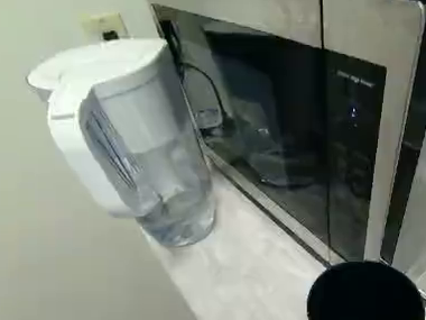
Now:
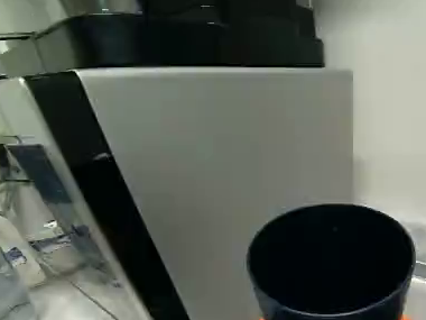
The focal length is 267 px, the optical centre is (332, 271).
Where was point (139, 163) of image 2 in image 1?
out of view
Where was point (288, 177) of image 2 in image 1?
out of view
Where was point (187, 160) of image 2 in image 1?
out of view
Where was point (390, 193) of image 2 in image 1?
out of view
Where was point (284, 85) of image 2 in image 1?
out of view
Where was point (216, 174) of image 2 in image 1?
out of view
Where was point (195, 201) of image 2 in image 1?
out of view
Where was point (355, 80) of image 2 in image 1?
out of view
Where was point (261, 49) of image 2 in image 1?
out of view
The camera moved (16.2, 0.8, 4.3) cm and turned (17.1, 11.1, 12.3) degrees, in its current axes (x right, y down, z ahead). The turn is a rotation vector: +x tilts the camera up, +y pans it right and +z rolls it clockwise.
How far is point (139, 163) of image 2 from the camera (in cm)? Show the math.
In image 1: out of view, so can't triangulate
Depth by eye ~ 19.4 cm
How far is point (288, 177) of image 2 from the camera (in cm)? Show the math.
In image 1: out of view, so can't triangulate
Depth by eye ~ 33.7 cm
